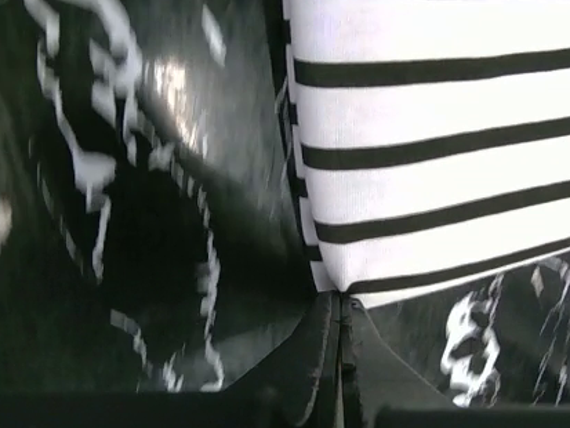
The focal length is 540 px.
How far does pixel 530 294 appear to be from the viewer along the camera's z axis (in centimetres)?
18.7

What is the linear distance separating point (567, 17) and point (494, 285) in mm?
87

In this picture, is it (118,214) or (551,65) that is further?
(551,65)

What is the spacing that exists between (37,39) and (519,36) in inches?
4.50

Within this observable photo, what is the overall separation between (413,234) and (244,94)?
60 millimetres

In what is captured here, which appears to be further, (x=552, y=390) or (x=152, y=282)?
(x=552, y=390)

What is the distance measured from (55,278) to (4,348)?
0.78 inches

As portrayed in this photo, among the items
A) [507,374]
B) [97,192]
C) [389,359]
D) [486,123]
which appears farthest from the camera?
[507,374]

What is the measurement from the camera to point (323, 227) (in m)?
0.140

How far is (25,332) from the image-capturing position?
12.7cm

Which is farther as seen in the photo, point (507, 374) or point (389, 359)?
point (507, 374)

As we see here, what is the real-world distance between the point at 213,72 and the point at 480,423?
0.350 feet

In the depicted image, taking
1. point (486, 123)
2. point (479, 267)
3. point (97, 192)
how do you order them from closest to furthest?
point (97, 192), point (486, 123), point (479, 267)

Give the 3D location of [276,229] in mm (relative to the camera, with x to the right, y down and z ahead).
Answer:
(-2, 4, 142)

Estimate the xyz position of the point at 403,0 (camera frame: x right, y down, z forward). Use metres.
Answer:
(0.028, -0.050, 0.125)

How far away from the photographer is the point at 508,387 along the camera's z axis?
200mm

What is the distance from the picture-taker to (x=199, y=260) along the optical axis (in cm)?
13.7

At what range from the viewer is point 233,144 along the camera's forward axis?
0.131m

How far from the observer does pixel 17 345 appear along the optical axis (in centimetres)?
12.7

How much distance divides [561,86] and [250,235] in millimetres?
100

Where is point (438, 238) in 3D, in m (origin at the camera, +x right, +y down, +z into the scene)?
(0.045, 0.007, 0.154)

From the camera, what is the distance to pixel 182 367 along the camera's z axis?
14.4cm

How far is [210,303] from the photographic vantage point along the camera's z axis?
142mm
